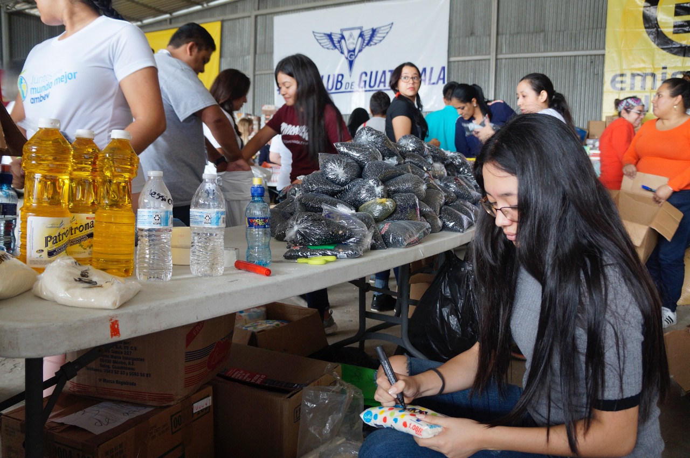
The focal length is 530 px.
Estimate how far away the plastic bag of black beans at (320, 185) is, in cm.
200.6
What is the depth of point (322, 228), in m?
1.631
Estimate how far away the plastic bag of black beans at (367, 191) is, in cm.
196.2
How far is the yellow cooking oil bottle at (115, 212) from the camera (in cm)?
120.4
